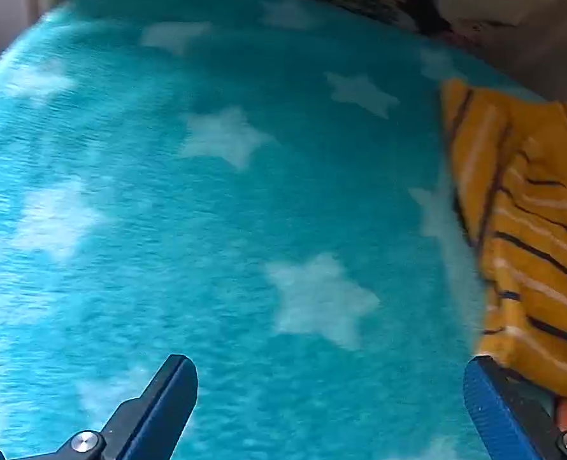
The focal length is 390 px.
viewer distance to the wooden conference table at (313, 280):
Not found.
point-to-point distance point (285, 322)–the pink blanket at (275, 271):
Pink blanket not visible.
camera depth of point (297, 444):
0.160 metres.
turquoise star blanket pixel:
(208, 207)
